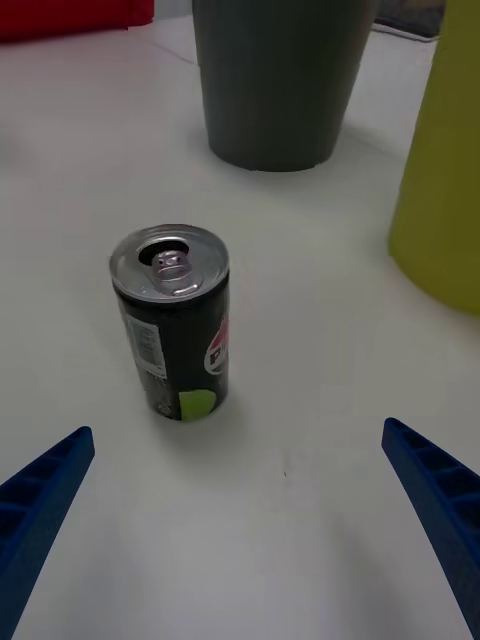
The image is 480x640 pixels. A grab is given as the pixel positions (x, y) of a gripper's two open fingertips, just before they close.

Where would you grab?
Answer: [[96, 313], [248, 299]]

